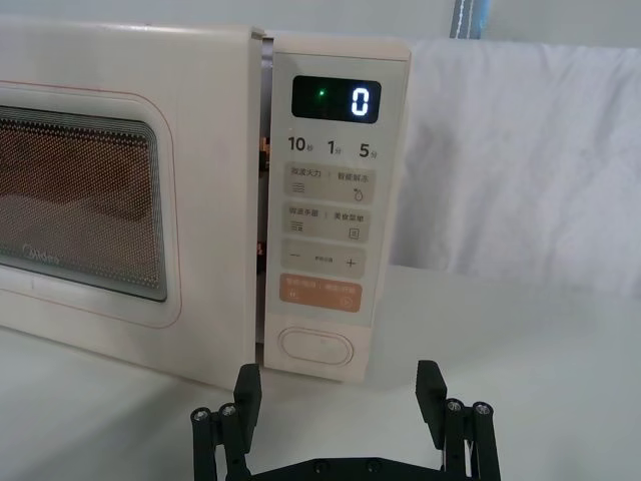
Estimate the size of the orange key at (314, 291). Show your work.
Physical size ≈ 5.7 cm
Edges: (280, 286), (360, 298)
Size in pixels = sqrt((360 - 280)^2 + (298 - 286)^2) = 81 px
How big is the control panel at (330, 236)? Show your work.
Physical size ≈ 23.4 cm
Edges: (322, 377), (343, 39)
Size in pixels = sqrt((343 - 322)^2 + (377 - 39)^2) = 339 px
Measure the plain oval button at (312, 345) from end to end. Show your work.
Physical size ≈ 5.6 cm
Edges: (279, 340), (353, 352)
Size in pixels = sqrt((353 - 279)^2 + (352 - 340)^2) = 75 px
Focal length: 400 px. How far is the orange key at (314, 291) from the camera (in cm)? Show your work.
Depth = focal length * physical size / size in pixels = 400 * 5.7 / 81 = 28.1 cm
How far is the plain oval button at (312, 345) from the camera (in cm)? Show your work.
Depth = focal length * physical size / size in pixels = 400 * 5.6 / 75 = 29.9 cm
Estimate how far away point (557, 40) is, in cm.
65.2
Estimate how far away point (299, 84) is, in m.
0.230
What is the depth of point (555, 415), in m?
0.309
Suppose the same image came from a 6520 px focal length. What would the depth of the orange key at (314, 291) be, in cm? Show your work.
Depth = focal length * physical size / size in pixels = 6520 * 5.7 / 81 = 458.8 cm
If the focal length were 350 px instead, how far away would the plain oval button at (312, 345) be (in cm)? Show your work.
Depth = focal length * physical size / size in pixels = 350 * 5.6 / 75 = 26.1 cm
